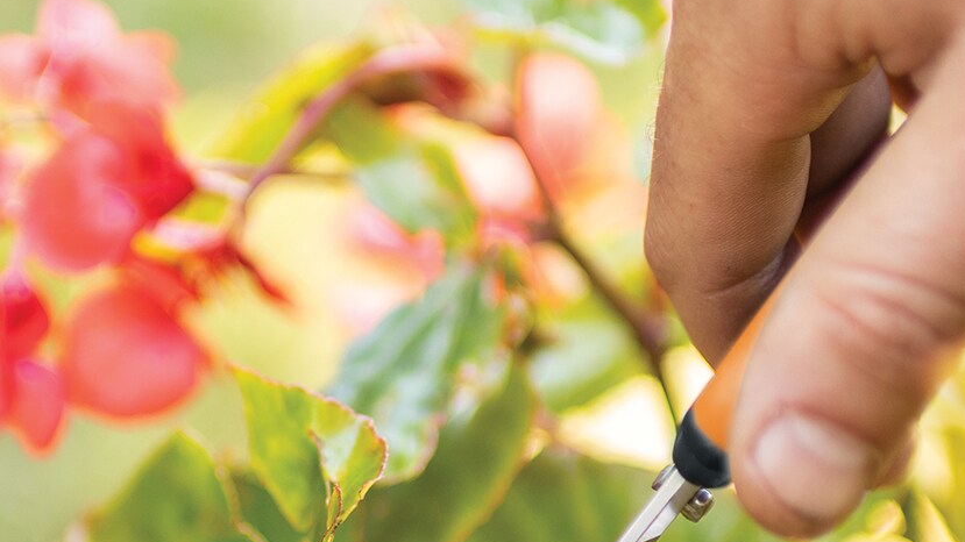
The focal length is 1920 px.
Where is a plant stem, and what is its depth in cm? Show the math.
Pixel: (608, 287)
Edge pixels: (510, 132), (680, 415)
Span in pixels = √((680 − 510)² + (415 − 132)²) = 330 px
Real span ≈ 5.2 cm
Distance from the camera = focal length × real span ÷ span in pixels = 1920 × 5.2 ÷ 330 = 30.3 cm
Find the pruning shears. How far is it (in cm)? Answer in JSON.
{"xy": [645, 528], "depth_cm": 24.0}
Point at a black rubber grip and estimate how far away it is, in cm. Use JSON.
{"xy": [700, 455], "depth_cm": 23.5}
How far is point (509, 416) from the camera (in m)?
0.274
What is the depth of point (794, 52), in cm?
22.8
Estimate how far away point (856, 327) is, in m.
0.209
